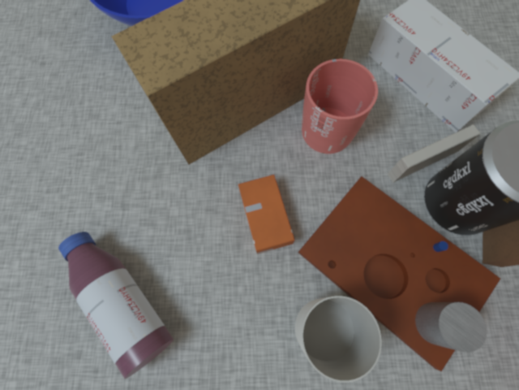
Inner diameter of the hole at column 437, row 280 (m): 0.02
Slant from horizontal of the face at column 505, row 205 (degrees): 90
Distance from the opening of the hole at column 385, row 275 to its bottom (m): 0.01
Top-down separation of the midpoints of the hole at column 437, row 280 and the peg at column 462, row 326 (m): 0.04
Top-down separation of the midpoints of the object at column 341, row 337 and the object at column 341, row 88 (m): 0.22
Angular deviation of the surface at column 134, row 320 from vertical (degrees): 57
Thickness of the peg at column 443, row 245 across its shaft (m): 0.01
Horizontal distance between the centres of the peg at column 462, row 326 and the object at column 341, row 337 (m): 0.10
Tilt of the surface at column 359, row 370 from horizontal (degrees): 89
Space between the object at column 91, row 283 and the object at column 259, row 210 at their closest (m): 0.11
